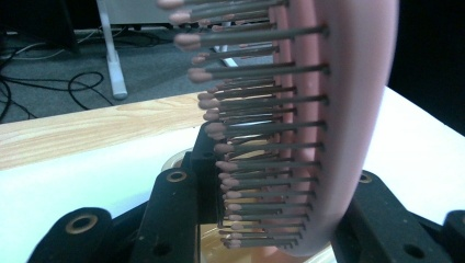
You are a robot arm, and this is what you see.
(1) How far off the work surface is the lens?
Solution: 8.4 inches
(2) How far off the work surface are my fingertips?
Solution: 5.2 inches
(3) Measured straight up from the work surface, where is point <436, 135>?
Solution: 0.0 inches
